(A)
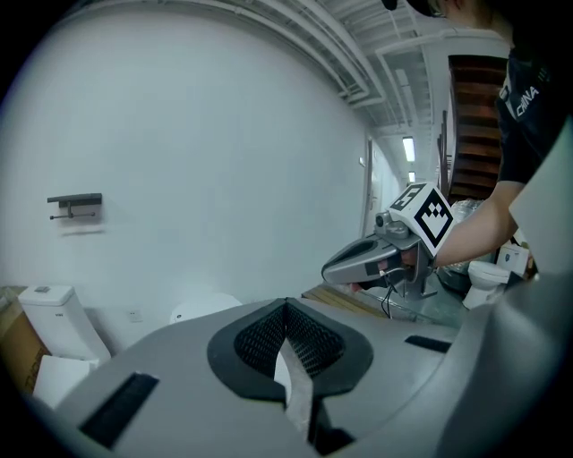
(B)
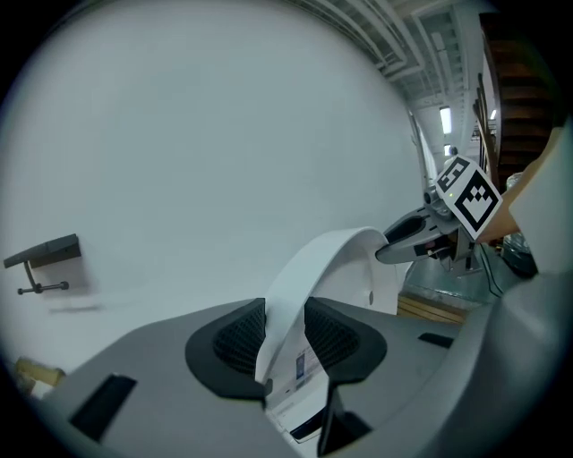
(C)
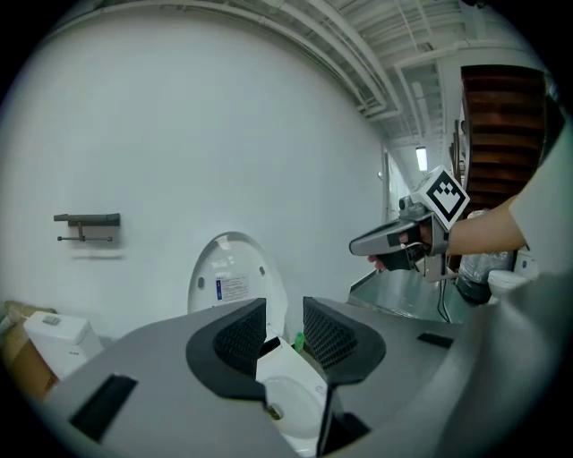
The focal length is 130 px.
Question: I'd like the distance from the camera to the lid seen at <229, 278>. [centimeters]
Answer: It's 51.5 cm away.

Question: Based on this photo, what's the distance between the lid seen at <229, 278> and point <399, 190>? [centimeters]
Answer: It's about 355.7 cm.

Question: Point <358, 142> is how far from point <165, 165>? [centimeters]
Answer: It's about 170.4 cm.

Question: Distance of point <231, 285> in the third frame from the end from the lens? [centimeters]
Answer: The camera is 79.1 cm from point <231, 285> in the third frame from the end.

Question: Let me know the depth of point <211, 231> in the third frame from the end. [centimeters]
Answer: Roughly 67.9 cm from the viewpoint.

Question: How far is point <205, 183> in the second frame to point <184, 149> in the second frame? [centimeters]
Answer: It's about 8.9 cm.

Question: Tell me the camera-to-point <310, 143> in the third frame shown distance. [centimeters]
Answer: Estimated at 84.0 cm.

